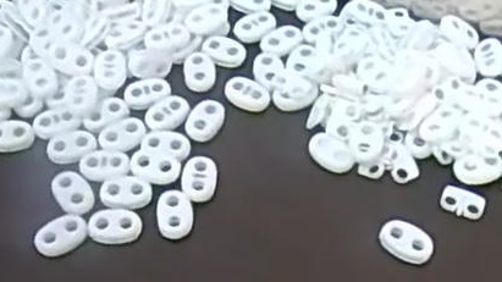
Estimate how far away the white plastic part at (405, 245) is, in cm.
33.0
